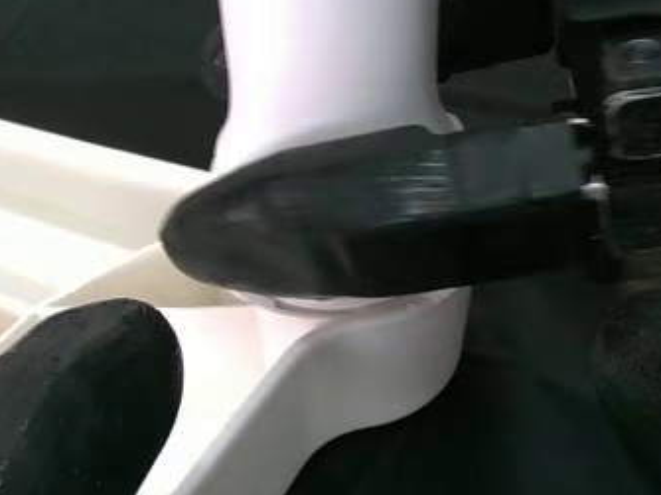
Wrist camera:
What's the z-distance of the surface at (644,399) from the camera? -> 8.6 cm, roughly.
Need depth of the surface at (316,432) from the camera. -> It's 18.2 cm away.
Which one is closer to the lens, the surface at (358,93) or the surface at (606,212), in this image? -> The surface at (606,212), it seems.
Of the surface at (267,273) and the surface at (139,480), which one is farther from the camera? -> Looks like the surface at (267,273).
In this picture, how far from the camera is the surface at (243,223)? -> The surface at (243,223) sits about 12.9 cm away.
Measure how far the surface at (139,480) and the surface at (606,212) are from each other. -> Just about 7.3 cm.
